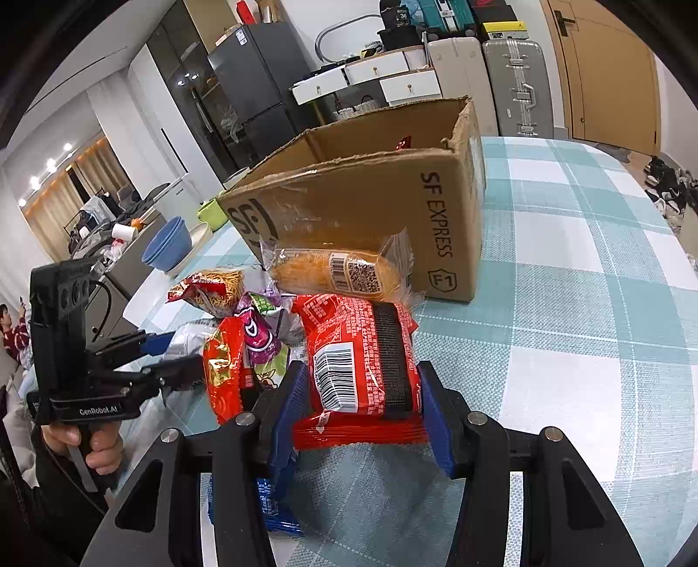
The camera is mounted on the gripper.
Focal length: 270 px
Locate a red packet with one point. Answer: (353,349)
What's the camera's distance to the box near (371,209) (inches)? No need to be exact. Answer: 5 inches.
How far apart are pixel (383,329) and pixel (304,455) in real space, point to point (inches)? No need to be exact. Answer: 3 inches.
